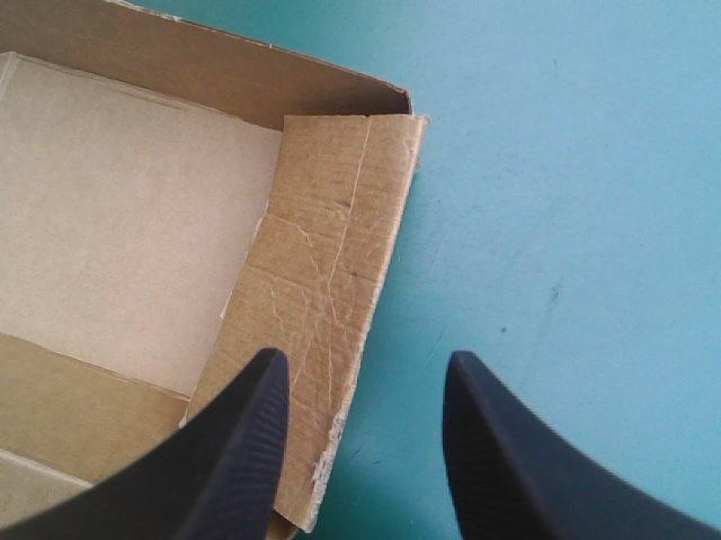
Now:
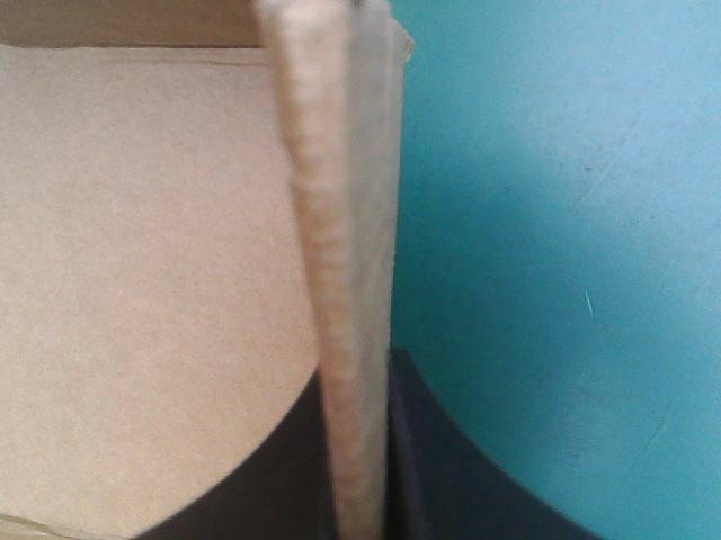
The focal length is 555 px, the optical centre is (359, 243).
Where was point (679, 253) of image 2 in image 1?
[449, 221]
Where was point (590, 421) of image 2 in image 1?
[394, 336]
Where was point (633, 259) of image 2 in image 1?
[422, 225]
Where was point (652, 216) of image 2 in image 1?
[434, 198]
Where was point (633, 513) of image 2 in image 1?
[420, 399]
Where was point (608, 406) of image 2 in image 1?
[406, 325]
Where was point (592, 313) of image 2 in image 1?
[397, 261]
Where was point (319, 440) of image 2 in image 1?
on the gripper
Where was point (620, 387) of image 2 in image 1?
[413, 311]
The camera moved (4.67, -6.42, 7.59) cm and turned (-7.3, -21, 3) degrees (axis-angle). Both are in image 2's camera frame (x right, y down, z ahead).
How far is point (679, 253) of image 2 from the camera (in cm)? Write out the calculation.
In image 1: (449, 221)
Lens distortion: small
With the camera's turn undone = (449, 221) rotated by (7.3, 21, -3) degrees = (682, 129)
Shift in y = 129 - 253 = -124 px
Pixels from centre = 129 - 243 = -114 px
Depth = (focal length * move down - pixels from centre * move ahead) / shift = (555 * (-6.42) - (-114) * 7.59) / (-124) = (-3563.1 - (-865.26)) / (-124) = -2697.84 / (-124) = 21.8 cm
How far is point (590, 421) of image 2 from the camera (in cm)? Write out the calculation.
In image 1: (394, 336)
Lens distortion: small
With the camera's turn undone = (394, 336) rotated by (7.3, 21, -3) degrees = (615, 261)
Shift in y = 261 - 421 = -160 px
Pixels from centre = 261 - 243 = 18 px
Depth = (focal length * move down - pixels from centre * move ahead) / shift = (555 * (-6.42) - 18 * 7.59) / (-160) = (-3563.1 - 136.62) / (-160) = -3699.72 / (-160) = 23.1 cm
